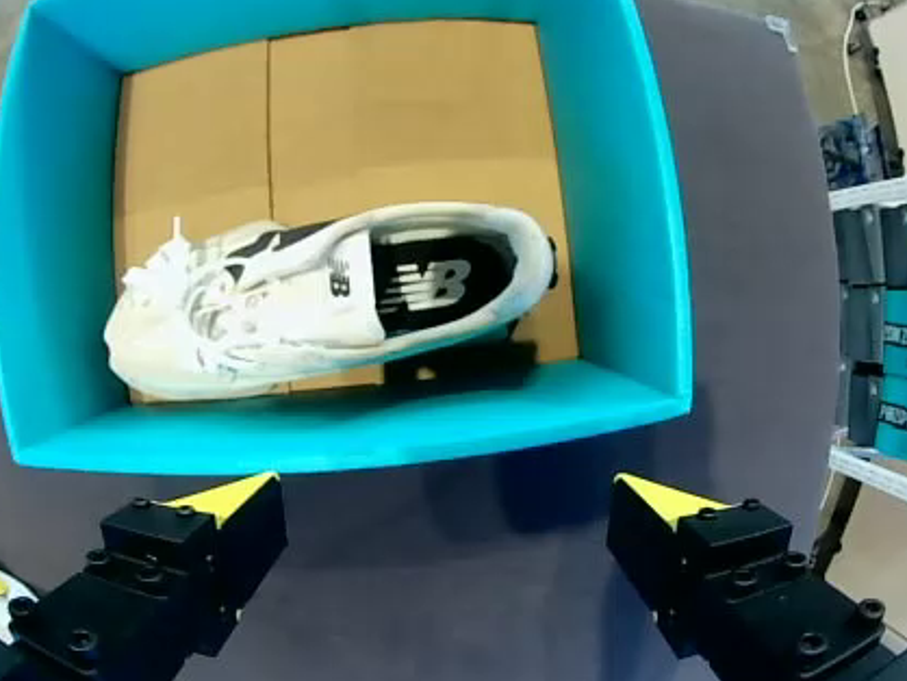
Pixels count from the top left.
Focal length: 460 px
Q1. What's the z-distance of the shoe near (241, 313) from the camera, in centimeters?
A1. approximately 21.7 centimeters

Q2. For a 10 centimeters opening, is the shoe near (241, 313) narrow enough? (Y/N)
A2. Y

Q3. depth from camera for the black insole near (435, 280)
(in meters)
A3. approximately 0.267 meters

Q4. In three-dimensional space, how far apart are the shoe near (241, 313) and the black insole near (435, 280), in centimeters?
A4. approximately 11.1 centimeters

